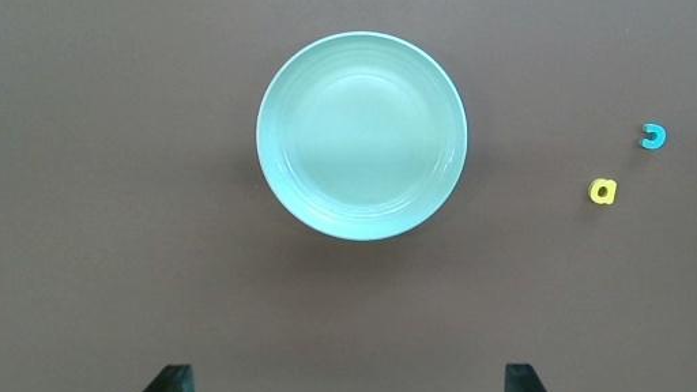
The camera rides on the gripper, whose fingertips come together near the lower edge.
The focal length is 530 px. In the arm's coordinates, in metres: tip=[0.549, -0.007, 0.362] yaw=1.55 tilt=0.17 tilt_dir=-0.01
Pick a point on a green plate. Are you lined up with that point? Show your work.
Green plate: at (360, 135)
Where the gripper would land: (372, 146)
Error right in the image ≈ -0.011 m
Error up in the image ≈ 0.011 m
Image right, in the arm's axes = (cos(yaw), sin(yaw)) = (cos(1.55), sin(1.55)) = (0.021, 1.000)
Image up, in the arm's axes = (-sin(yaw), cos(yaw)) = (-1.000, 0.021)
Move = error right × image right + error up × image up = -0.011 × (0.021, 1.000) + 0.011 × (-1.000, 0.021) = (-0.011, -0.011) m
Target = tip + move = (0.549, -0.007) + (-0.011, -0.011) = (0.538, -0.018) m
Length of the move = √((-0.011)² + (-0.011)²) = 0.016 m
Lined up (within 0.02 m)? 0.016 < 0.02, so yes
